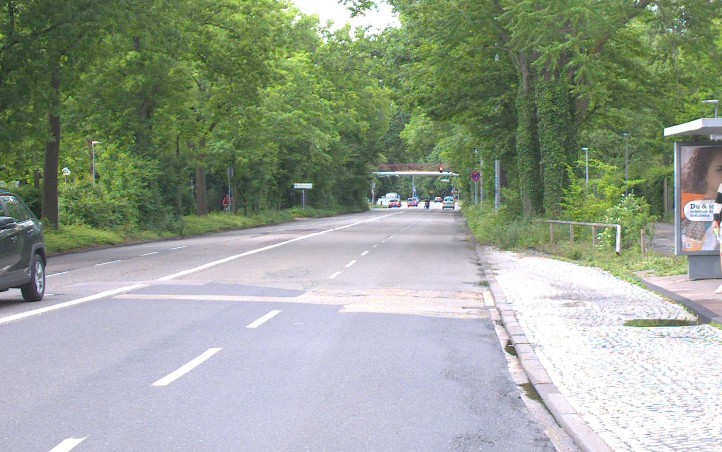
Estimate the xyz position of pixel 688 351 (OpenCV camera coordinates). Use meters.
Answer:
(3.36, 1.28, 16.77)

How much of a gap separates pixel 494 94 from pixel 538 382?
122 ft

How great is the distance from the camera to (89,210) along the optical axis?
56677mm

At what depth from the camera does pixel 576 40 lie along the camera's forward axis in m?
46.1

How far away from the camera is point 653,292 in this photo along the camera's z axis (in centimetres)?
2629

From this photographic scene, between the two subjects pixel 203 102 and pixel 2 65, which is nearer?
pixel 2 65

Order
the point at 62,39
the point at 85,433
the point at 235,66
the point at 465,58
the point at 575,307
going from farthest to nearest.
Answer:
the point at 235,66, the point at 465,58, the point at 62,39, the point at 575,307, the point at 85,433

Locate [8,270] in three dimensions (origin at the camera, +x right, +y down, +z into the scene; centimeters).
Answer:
(-474, 59, 2203)

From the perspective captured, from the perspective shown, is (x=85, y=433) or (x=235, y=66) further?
(x=235, y=66)

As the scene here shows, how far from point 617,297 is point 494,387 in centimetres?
1180

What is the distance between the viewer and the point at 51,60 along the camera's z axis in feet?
150

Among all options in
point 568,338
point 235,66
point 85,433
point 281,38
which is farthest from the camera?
point 235,66

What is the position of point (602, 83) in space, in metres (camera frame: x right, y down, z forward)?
(7.04, -4.11, 47.63)

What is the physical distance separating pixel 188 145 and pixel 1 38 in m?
30.8

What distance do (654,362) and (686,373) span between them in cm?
115

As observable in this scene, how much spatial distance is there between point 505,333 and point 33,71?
2917 centimetres

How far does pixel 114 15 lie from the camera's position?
45.0m

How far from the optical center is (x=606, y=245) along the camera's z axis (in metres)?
39.0

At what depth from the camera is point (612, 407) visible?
12.3 meters

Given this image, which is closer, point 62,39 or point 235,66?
point 62,39

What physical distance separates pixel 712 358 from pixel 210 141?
63.8 m

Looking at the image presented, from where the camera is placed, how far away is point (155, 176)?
66296 millimetres

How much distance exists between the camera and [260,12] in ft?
222
